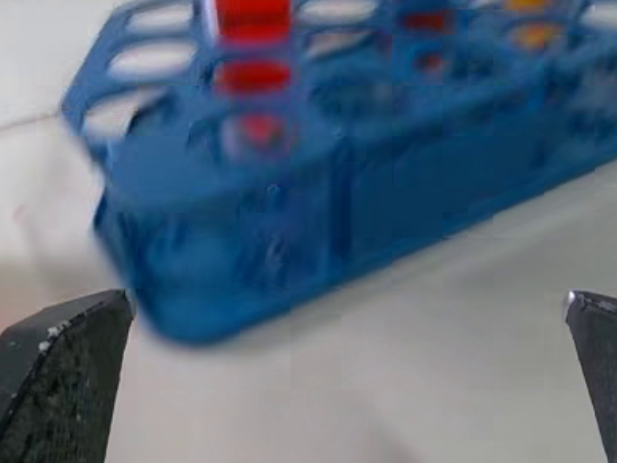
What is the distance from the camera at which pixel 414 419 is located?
0.457 feet

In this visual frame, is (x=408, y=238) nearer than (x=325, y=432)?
No

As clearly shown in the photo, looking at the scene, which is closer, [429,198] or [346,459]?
[346,459]

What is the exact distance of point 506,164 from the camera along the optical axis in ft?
0.63

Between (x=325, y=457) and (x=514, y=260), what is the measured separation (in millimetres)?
84

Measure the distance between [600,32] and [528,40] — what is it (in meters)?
0.02

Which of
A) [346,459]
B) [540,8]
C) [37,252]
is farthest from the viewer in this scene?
[540,8]

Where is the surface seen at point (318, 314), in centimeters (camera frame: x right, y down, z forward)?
(0.2, 2.2, 16.7)

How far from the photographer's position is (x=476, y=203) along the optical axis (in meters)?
0.19

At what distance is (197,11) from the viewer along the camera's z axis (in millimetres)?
233

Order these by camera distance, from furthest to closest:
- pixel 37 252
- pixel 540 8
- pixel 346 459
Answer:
pixel 540 8
pixel 37 252
pixel 346 459

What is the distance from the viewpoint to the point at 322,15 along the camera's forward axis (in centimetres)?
23.6

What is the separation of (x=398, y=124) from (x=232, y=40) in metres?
0.08

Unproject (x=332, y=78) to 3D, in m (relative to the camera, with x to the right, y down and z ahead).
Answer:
(0.007, -0.044, 0.184)

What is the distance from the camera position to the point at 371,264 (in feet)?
0.59

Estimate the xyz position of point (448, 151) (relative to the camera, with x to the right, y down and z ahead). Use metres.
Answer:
(0.039, -0.022, 0.179)

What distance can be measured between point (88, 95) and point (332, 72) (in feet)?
0.23

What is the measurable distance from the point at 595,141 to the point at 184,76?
5.52 inches

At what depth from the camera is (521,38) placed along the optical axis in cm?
20.8

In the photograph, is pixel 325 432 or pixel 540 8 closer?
pixel 325 432

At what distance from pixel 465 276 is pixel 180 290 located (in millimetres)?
80

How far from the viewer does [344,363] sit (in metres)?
0.15

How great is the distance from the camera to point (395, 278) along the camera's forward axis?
6.99 inches
